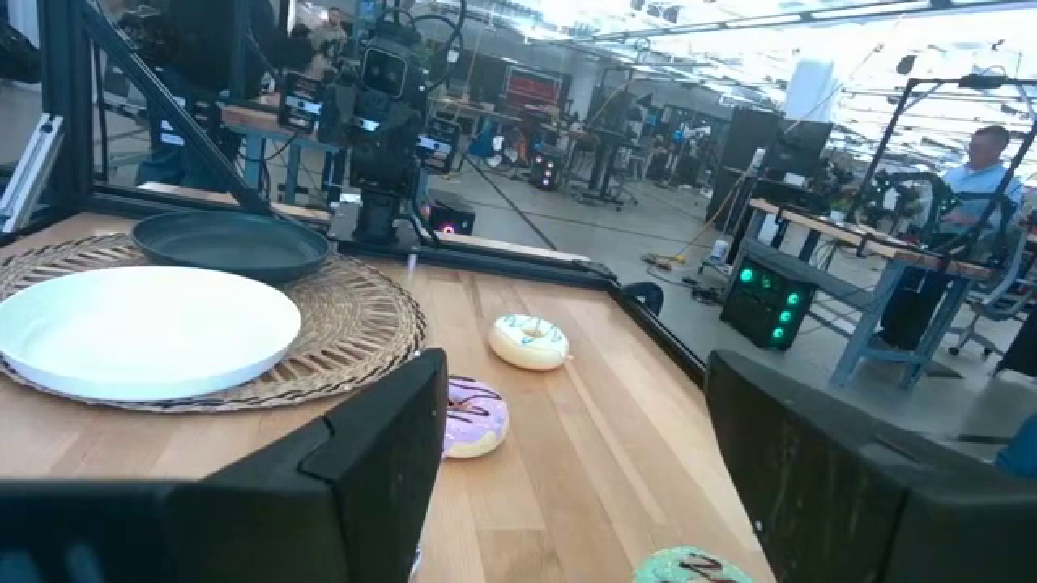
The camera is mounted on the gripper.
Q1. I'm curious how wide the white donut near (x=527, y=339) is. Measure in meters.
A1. 0.082 meters

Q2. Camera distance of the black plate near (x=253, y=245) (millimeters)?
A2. 629 millimeters

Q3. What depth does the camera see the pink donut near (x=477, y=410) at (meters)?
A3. 0.390 meters

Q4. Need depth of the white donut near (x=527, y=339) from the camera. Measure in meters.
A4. 0.537 meters

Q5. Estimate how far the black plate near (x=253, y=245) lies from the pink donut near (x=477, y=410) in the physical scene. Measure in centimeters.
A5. 40.0 centimeters

